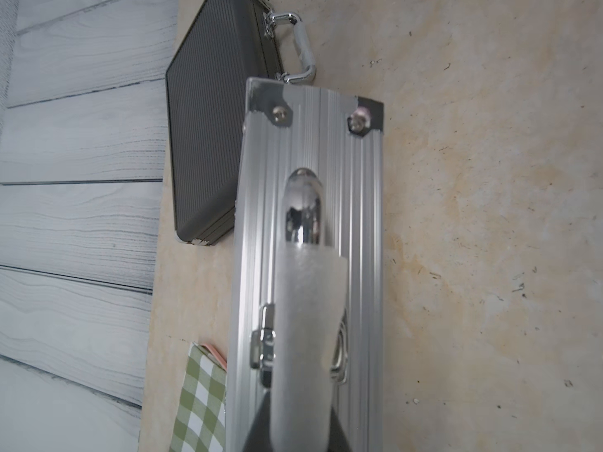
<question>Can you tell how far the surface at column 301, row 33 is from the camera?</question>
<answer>about 33.6 cm</answer>
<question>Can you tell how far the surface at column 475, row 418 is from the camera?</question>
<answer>about 18.0 cm</answer>
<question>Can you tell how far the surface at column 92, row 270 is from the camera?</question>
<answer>about 49.3 cm</answer>
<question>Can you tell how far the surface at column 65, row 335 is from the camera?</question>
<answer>about 45.8 cm</answer>
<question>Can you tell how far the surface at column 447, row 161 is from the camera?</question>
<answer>about 21.8 cm</answer>
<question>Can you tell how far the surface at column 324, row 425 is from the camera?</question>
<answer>about 5.9 cm</answer>
